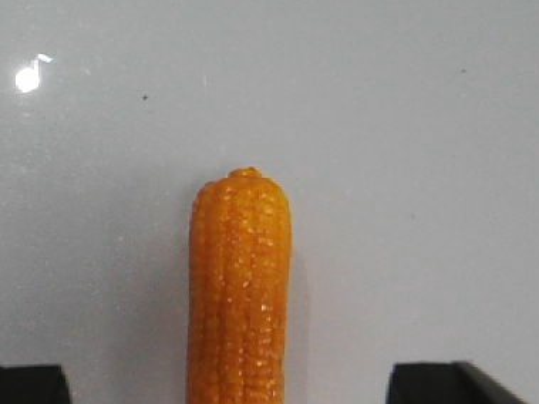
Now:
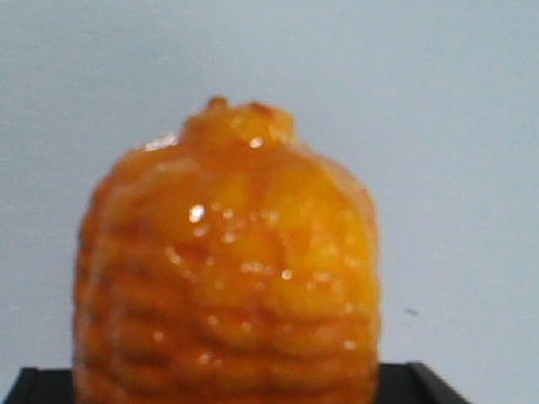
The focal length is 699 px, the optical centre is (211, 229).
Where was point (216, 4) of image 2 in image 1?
out of view
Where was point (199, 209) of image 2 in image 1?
moved
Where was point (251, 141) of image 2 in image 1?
moved
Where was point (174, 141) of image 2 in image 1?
moved
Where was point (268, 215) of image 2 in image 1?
moved
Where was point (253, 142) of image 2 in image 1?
moved
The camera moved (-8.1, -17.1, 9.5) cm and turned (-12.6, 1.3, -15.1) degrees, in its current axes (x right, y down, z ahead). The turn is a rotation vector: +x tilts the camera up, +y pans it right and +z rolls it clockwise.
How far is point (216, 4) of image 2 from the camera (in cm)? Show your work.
In image 1: out of view, so can't triangulate
Estimated depth ~ 22.8 cm
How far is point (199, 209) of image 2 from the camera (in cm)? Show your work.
In image 1: it moved, so can't triangulate
Estimated depth ~ 8.9 cm
